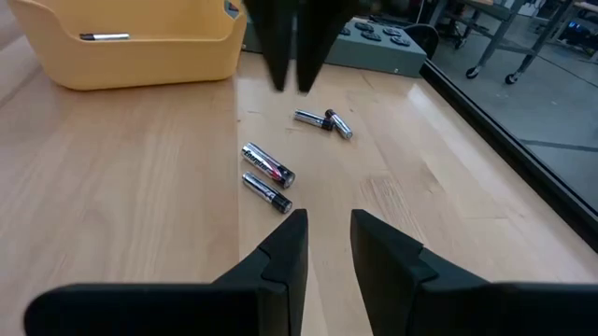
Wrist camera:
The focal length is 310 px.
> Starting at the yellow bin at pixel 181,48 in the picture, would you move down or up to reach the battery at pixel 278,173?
down
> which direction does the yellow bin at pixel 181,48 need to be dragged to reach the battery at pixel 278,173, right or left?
right
